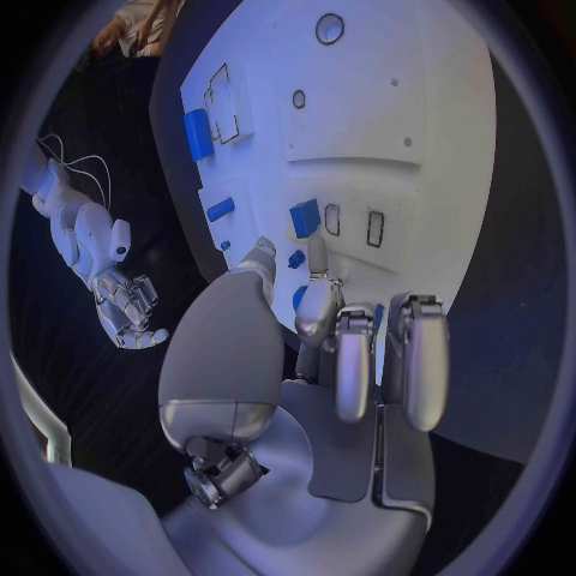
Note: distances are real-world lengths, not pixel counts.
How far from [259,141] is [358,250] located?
5.34 inches

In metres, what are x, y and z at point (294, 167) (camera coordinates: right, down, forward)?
(0.003, -0.092, 0.140)

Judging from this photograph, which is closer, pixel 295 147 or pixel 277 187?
pixel 295 147

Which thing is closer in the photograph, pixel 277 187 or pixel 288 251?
pixel 277 187

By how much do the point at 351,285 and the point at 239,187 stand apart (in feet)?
0.54

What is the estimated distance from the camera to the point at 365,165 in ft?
0.33

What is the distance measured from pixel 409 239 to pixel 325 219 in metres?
0.07

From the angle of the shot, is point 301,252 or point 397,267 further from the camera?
point 301,252

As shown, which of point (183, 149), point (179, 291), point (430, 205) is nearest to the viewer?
point (430, 205)

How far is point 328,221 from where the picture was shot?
0.14 metres

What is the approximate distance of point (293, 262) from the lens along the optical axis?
189mm

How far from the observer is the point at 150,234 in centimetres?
63.7

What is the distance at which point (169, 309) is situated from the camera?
93.5cm

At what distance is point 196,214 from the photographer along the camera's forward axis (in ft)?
1.23

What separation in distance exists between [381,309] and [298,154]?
0.14m

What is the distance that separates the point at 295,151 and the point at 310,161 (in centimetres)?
1.4

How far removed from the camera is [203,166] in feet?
0.77

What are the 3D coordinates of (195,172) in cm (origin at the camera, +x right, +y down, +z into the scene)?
(-19.9, -19.3, 27.3)

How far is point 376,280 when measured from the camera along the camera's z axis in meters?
0.15

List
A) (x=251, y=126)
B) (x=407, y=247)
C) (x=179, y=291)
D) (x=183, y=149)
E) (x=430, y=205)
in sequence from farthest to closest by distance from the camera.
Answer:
1. (x=179, y=291)
2. (x=183, y=149)
3. (x=251, y=126)
4. (x=407, y=247)
5. (x=430, y=205)

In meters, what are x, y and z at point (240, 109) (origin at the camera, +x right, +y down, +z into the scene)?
(-0.052, -0.147, 0.125)

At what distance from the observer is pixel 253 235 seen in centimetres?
22.4
